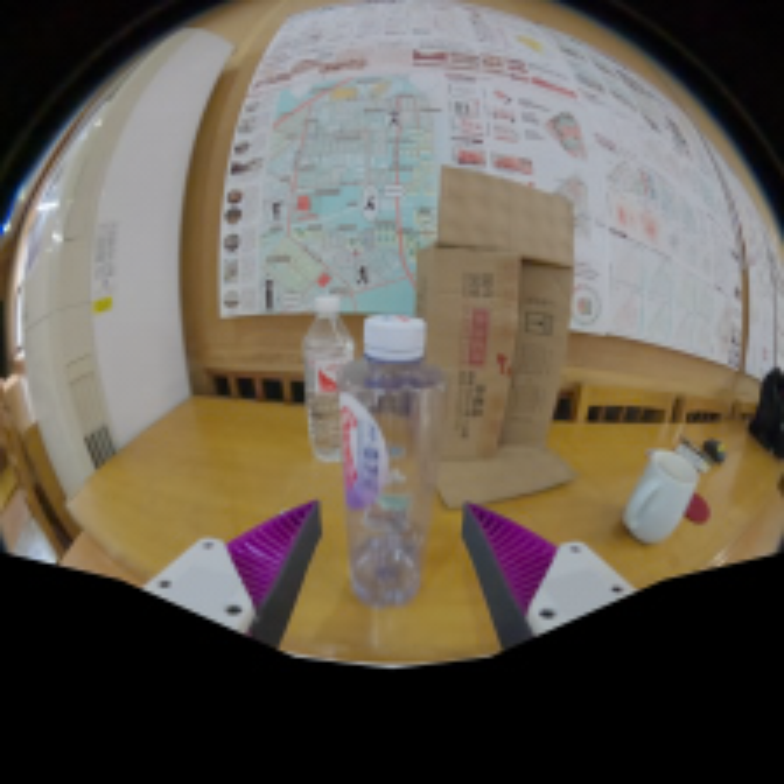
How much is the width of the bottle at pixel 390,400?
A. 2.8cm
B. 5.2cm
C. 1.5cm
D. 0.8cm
B. 5.2cm
